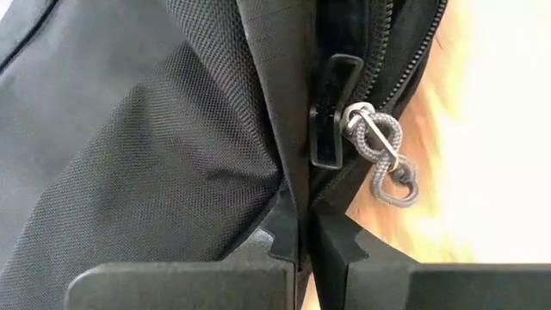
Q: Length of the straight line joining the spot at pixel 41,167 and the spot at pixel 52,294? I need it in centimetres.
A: 9
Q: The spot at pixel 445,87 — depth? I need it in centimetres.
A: 15
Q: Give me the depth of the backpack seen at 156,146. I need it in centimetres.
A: 13
